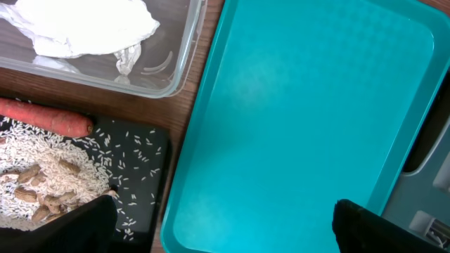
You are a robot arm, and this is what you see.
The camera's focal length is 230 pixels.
the white tissue wad at (74,28) left/right of gripper	left
required vertical gripper shift to the white tissue wad at (74,28), wrist frame (mm)	up by 62
jaw tips to the carrot forward along the gripper's pointing direction (mm)	151
TCP to the white tissue wad at (74,28) along tool axis (mm)	167
side shift to align with the carrot (mm)	left by 179
